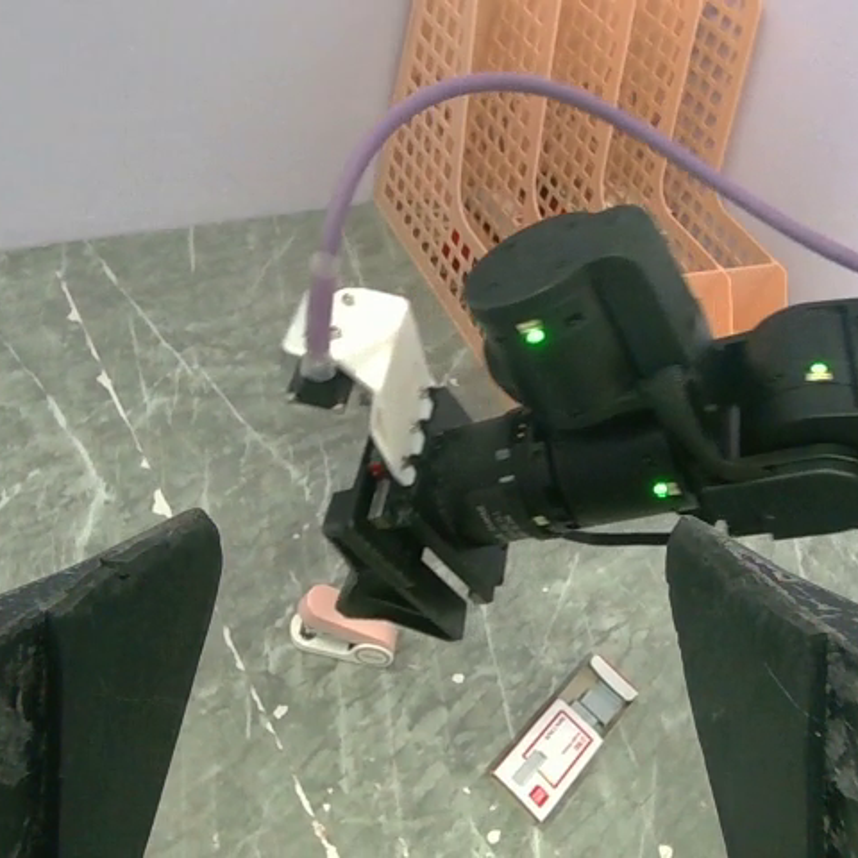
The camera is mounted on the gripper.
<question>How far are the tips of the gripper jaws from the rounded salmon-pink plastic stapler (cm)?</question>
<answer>36.0</answer>
